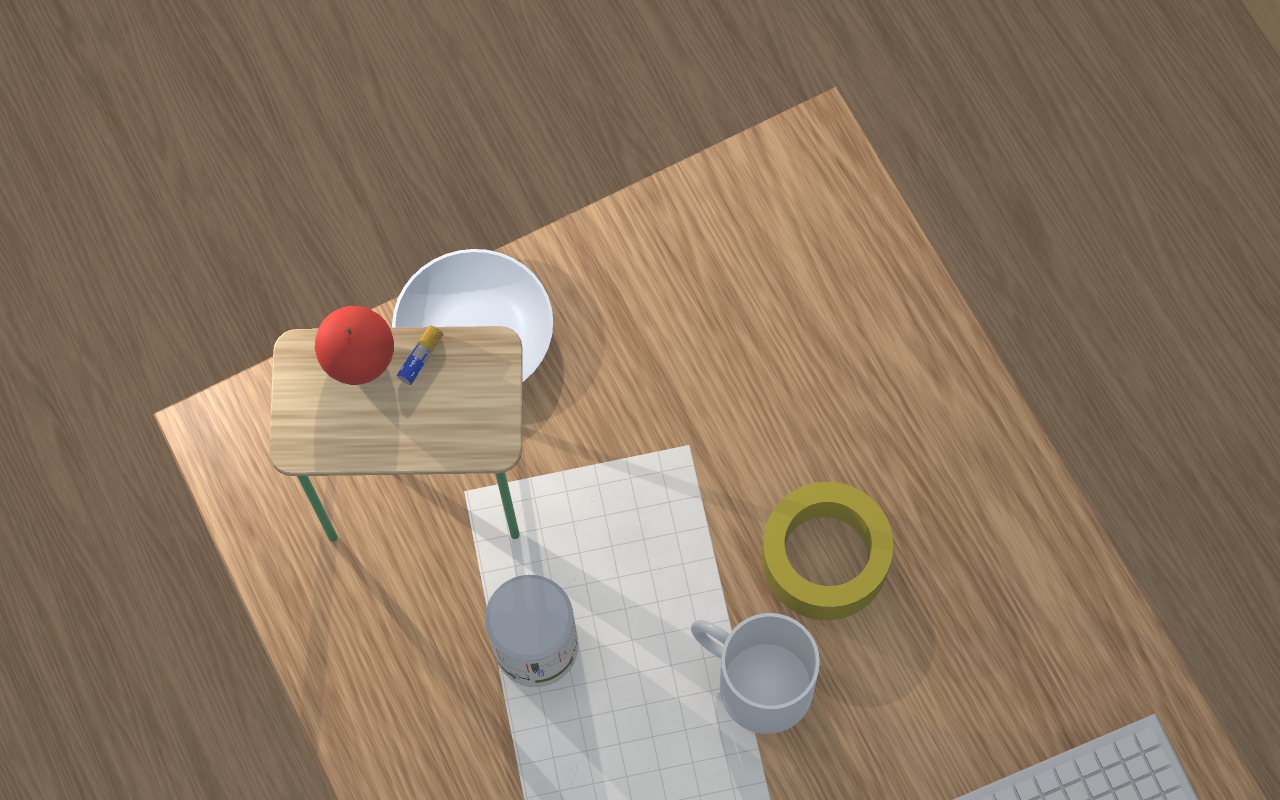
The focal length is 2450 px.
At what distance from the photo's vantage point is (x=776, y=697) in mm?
2125

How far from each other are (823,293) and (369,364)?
49.8 cm

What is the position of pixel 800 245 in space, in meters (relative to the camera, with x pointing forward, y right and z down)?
(2.268, 0.149, -0.143)

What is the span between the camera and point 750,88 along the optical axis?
3363 mm

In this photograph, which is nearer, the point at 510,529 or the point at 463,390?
the point at 463,390

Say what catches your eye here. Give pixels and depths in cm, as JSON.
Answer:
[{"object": "can", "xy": [532, 630], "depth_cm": 204.0}]

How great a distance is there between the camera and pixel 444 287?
2248mm

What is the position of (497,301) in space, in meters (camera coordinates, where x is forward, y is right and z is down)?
(2.251, -0.131, -0.091)

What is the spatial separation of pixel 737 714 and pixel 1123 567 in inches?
14.64

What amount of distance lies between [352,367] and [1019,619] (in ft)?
2.09

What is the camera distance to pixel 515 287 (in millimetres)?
2243

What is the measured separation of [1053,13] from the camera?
3392 millimetres

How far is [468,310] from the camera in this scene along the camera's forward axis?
2.25m

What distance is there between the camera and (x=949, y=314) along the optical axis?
88.32 inches

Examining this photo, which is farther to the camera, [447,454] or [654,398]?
[654,398]

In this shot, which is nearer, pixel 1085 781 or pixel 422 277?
pixel 1085 781

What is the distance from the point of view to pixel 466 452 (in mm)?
1965

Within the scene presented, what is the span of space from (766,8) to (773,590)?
1440 millimetres
